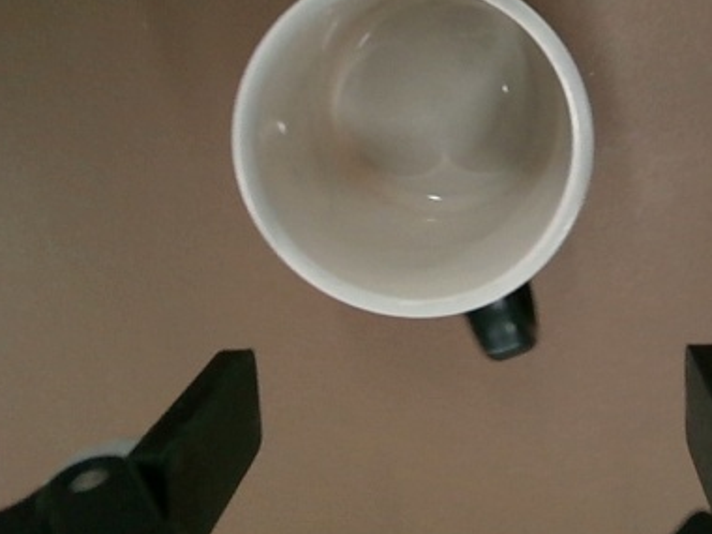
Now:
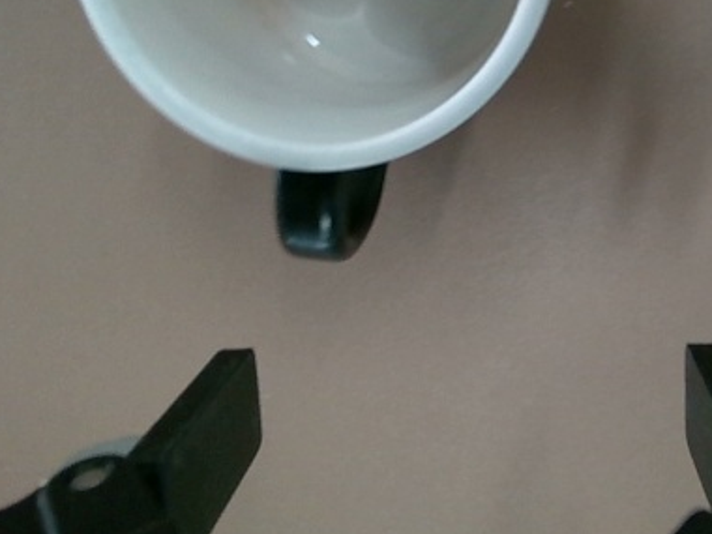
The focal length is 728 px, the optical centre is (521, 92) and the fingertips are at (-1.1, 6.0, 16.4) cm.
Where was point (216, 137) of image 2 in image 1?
[415, 312]
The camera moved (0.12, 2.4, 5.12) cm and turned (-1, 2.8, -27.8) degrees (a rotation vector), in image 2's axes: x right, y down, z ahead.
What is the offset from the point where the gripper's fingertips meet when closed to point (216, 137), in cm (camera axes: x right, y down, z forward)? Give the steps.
Match in image 1: (415, 312)
Lens distortion: small
Corrected for the turn = (415, 312) rotated by (1, -2.8, 27.8) degrees = (292, 217)
Disparity in y = 217 − 137 = 80 px
Pixels from centre = 217 − 92 = 125 px
Depth = (focal length × move down − pixels from centre × move ahead) / disparity = (728 × 2.4 − 125 × 5.12) / 80 = (1747.2 − 640) / 80 = 1107.2 / 80 = 13.8 cm
Right of the camera = (x − centre x) × depth / focal length = (216 − 521) × 13.8 / 728 = -5.8 cm
Down from the camera = (y − centre y) × depth / focal length = (137 − 92) × 13.8 / 728 = 0.9 cm
From the fingertips = (right, down, depth) − fingertips = (-5.8, 0.9, 13.8) − (-1.1, 6.0, 16.4) = (-4.7, -5.1, -2.6) cm
Between the fingers? no
